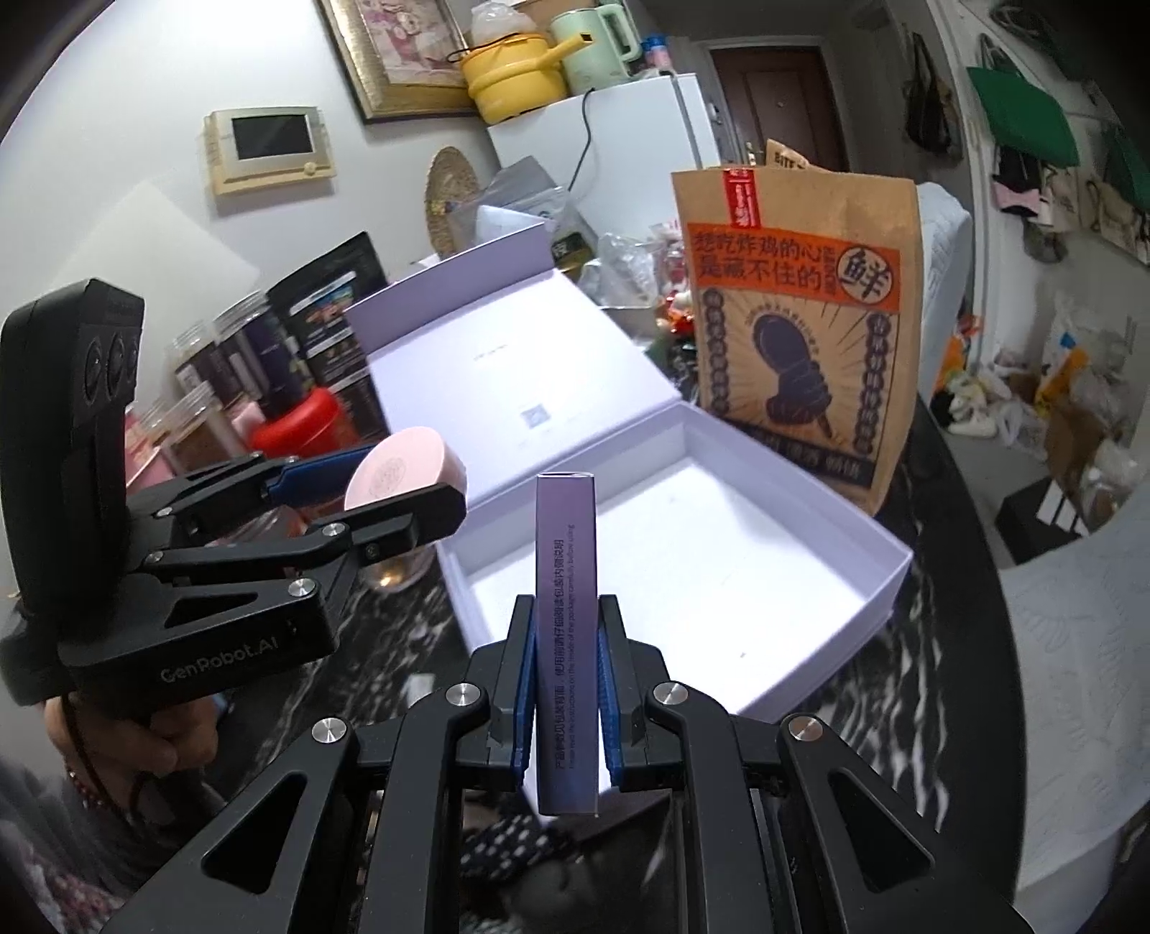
The real width of the slim purple carton @ (565, 578) is roughly 1.4 centimetres.
